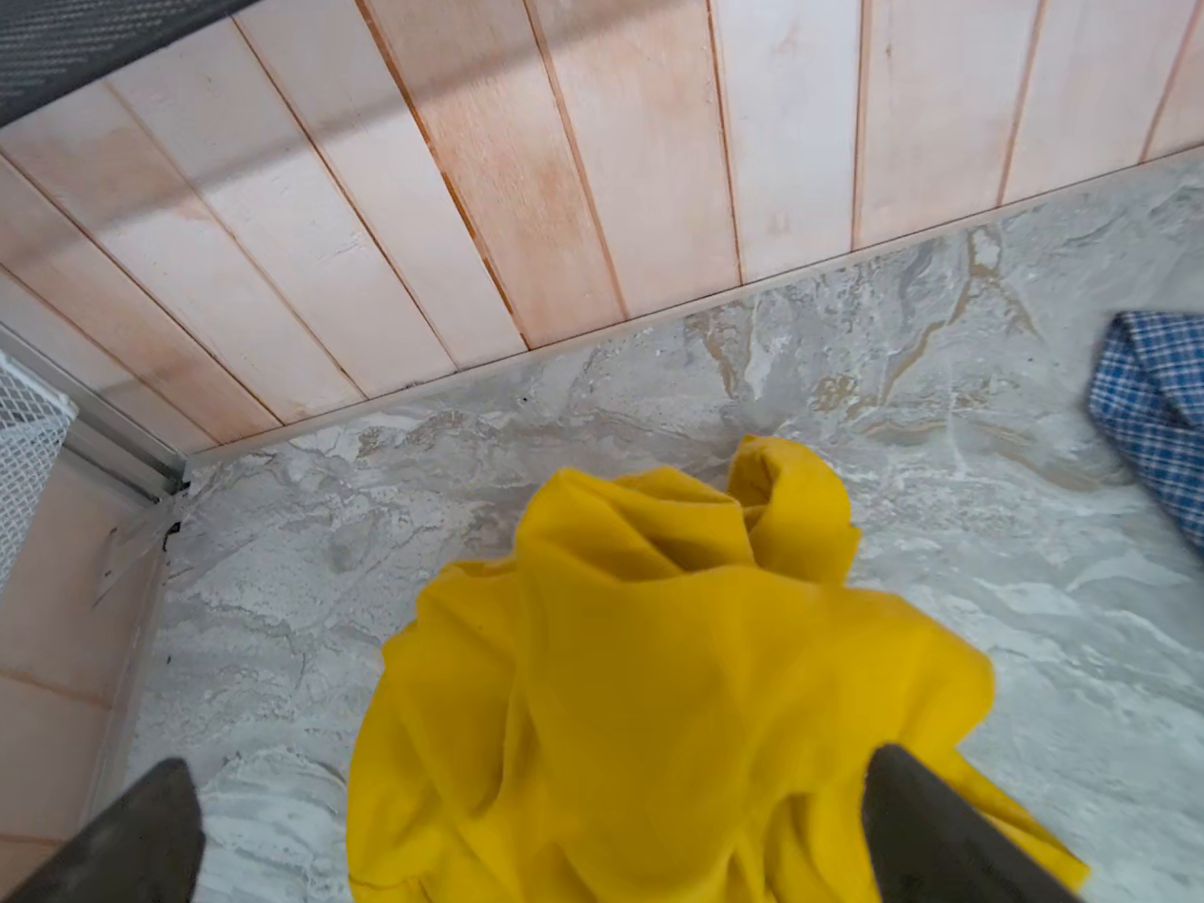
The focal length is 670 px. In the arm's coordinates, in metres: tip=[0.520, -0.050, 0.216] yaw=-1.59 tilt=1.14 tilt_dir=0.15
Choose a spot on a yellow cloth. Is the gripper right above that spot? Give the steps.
Yellow cloth: at (644, 692)
Going straight down, the gripper lands at: (655, 861)
Error right in the picture ≈ 0.004 m
Error up in the picture ≈ 0.033 m
Picture right, in the arm's axes = (cos(yaw), sin(yaw)) = (cos(-1.59), sin(-1.59)) = (-0.019, -1.000)
Picture up, in the arm's axes = (-sin(yaw), cos(yaw)) = (1.000, -0.019)
Move = error right × picture right + error up × picture up = 0.004 × (-0.019, -1.000) + 0.033 × (1.000, -0.019) = (0.033, -0.005) m
New position = tip + move = (0.520, -0.050) + (0.033, -0.005) = (0.553, -0.055) m
Distance to move = √(0.033² + (-0.005)²) = 0.033 m
Lined up (within 0.02 m)? 0.033 ≥ 0.02, so no
